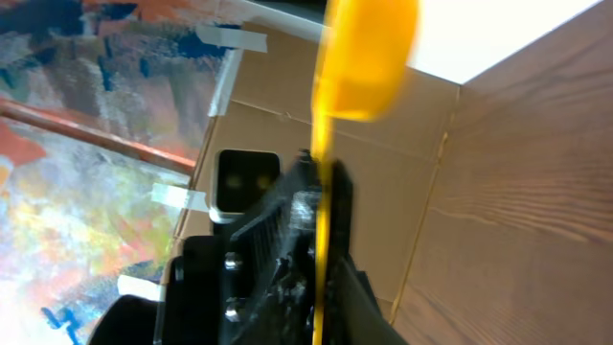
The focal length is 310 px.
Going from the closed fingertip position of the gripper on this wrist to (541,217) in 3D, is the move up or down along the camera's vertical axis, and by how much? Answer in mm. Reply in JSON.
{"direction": "down", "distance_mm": 30}

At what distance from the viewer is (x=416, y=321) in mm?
676

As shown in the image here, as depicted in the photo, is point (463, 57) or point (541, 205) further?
point (463, 57)

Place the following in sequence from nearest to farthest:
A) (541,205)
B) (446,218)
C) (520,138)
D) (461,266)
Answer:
(541,205) → (520,138) → (461,266) → (446,218)

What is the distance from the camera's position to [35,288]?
0.80 metres

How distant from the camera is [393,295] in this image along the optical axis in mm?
793

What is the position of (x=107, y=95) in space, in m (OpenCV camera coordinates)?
(-0.518, -0.199, 0.814)

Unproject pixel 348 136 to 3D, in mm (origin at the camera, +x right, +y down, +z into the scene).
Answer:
(114, -88, 802)

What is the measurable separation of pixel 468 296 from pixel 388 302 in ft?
0.97

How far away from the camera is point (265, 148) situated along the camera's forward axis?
31.72 inches

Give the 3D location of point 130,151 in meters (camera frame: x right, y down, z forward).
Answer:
(-0.455, -0.050, 0.814)

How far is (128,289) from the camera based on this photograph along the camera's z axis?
80.5 cm

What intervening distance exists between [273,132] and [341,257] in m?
0.73

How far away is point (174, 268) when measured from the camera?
0.15 m

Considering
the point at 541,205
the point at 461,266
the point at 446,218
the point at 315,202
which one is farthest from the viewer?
the point at 446,218

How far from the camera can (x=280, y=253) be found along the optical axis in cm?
9.8

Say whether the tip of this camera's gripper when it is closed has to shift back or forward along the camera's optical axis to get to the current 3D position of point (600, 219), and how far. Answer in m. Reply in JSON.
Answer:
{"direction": "forward", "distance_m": 0.256}

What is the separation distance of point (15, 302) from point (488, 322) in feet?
3.54

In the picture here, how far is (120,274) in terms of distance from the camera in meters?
0.81

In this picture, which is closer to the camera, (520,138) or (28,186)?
(520,138)

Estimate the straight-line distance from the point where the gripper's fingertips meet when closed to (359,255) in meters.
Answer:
0.74

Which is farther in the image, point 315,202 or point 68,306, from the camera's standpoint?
point 68,306

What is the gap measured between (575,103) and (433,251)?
15.53 inches

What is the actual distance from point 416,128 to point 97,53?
2.827 feet

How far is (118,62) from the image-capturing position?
0.81m

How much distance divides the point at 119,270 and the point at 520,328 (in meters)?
0.87

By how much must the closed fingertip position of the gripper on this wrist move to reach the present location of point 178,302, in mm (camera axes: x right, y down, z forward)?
(-56, 24, 44)
